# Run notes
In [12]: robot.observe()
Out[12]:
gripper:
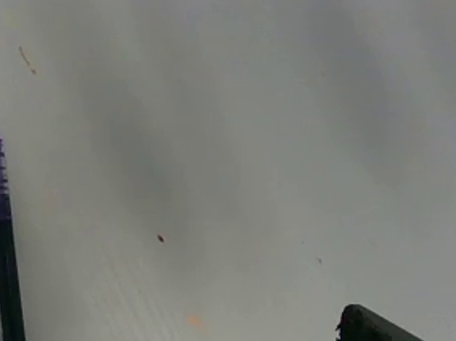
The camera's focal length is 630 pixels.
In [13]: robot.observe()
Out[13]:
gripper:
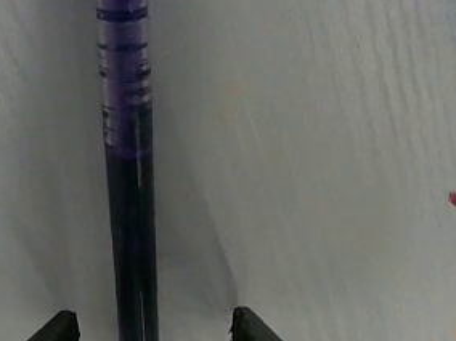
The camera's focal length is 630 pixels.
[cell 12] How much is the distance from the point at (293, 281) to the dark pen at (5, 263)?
Roughly 137 millimetres.
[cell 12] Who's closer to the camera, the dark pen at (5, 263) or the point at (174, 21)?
The dark pen at (5, 263) is closer.
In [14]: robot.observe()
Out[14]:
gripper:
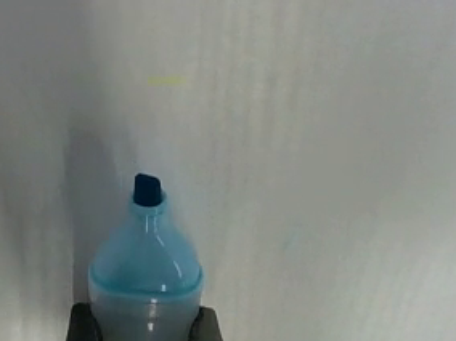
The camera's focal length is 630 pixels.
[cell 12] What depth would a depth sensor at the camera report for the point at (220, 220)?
Maybe 298 millimetres.
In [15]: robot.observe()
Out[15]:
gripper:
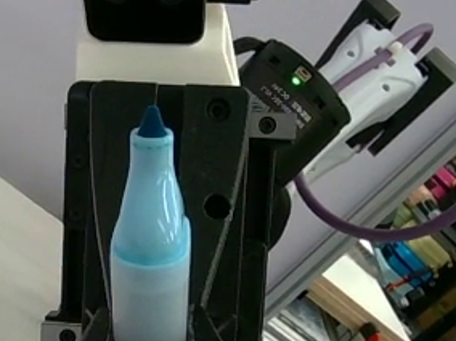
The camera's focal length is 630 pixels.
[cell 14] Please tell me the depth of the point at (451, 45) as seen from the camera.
130 millimetres, roughly.
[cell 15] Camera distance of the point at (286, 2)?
789 millimetres or so.
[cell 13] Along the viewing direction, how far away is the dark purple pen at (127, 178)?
I'd estimate 128 millimetres.
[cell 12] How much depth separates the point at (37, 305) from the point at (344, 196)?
67 millimetres, approximately.
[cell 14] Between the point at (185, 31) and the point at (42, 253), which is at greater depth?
Looks like the point at (42, 253).
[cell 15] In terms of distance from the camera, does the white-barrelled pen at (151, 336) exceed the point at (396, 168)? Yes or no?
no
